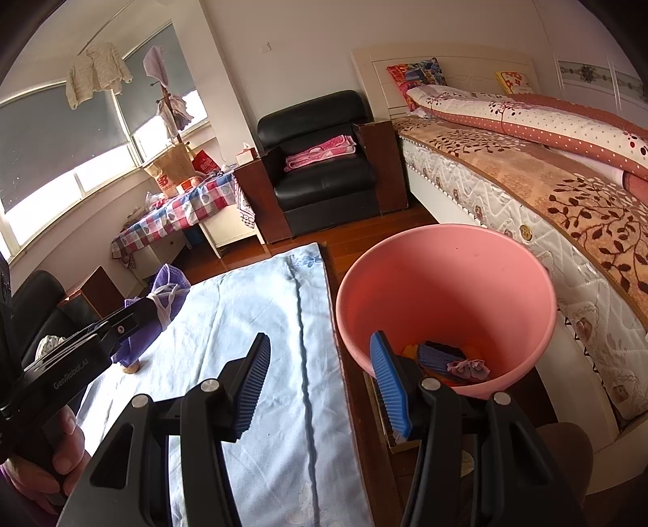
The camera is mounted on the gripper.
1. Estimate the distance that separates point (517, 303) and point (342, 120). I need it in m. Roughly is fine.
About 1.7 m.
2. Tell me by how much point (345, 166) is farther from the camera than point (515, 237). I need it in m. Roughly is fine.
About 0.8 m.
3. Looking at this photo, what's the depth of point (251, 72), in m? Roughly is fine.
About 1.4 m.
